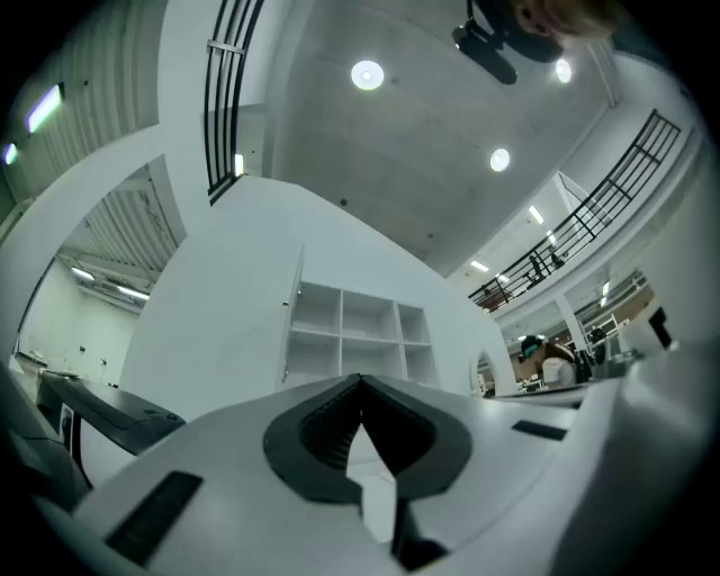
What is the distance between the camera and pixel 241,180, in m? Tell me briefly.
Roughly 1.79 m.
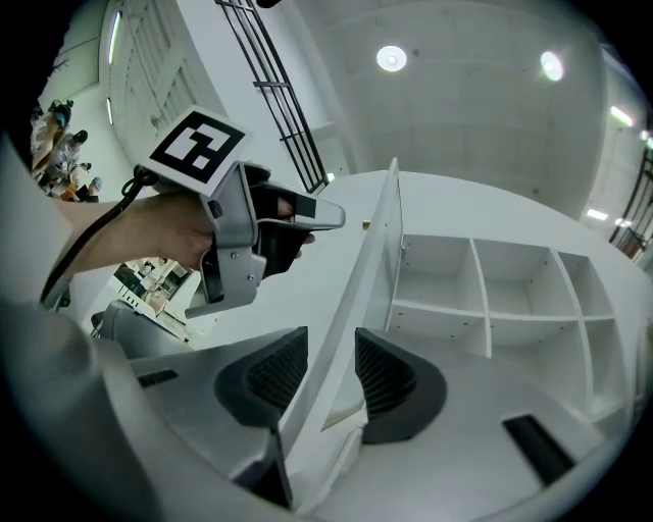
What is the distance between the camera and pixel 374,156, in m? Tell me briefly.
Roughly 4.20 m.
